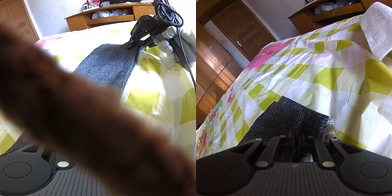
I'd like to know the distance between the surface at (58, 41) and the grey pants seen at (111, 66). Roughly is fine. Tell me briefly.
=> My estimate is 0.55m.
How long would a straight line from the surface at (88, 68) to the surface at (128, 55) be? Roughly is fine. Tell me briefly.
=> My estimate is 0.11m.
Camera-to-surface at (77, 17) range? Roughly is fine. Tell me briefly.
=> Estimated at 1.22m.
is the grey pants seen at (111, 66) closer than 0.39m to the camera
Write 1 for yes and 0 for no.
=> 1
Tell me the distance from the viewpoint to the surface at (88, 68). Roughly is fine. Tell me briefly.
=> 0.28m.
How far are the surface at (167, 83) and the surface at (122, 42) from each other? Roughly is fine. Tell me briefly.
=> Around 0.27m.
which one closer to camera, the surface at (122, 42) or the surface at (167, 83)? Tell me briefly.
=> The surface at (167, 83) is nearer.
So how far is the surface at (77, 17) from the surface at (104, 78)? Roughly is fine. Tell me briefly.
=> The distance is about 1.46m.
